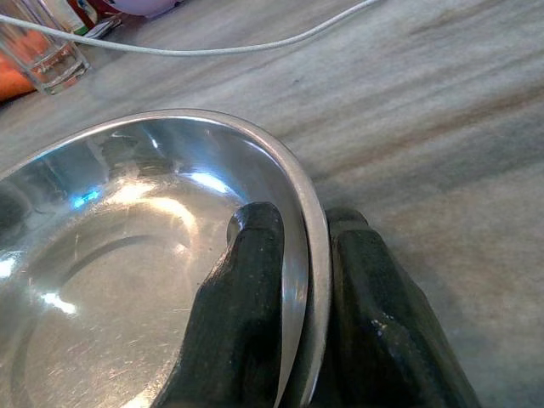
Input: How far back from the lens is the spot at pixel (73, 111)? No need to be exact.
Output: 307mm
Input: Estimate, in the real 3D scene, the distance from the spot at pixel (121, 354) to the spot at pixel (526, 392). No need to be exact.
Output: 109mm
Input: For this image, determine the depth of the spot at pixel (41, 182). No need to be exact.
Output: 171mm
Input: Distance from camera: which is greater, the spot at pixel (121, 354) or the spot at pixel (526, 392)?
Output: The spot at pixel (121, 354)
